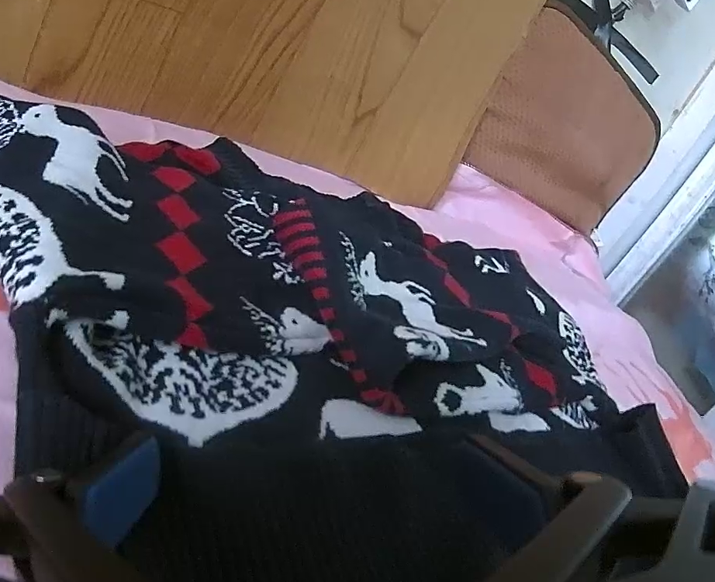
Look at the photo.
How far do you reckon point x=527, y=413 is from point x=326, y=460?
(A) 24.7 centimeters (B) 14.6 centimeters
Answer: (B)
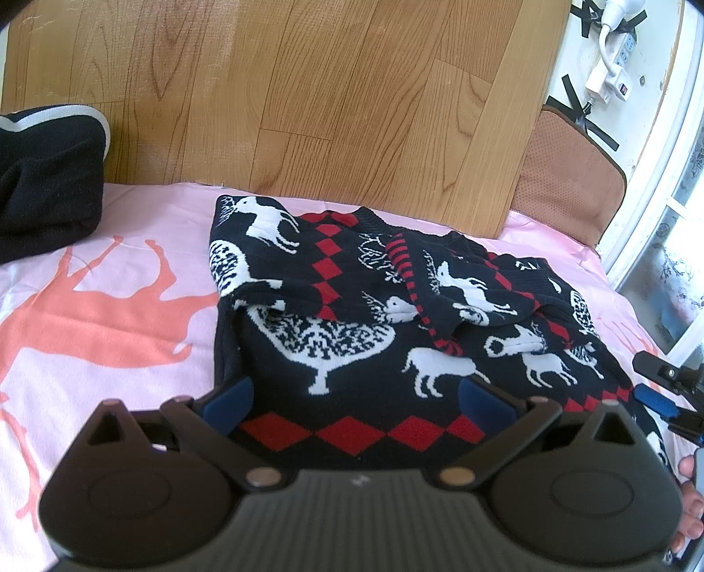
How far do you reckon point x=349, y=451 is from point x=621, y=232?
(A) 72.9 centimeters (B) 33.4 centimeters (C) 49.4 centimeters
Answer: (A)
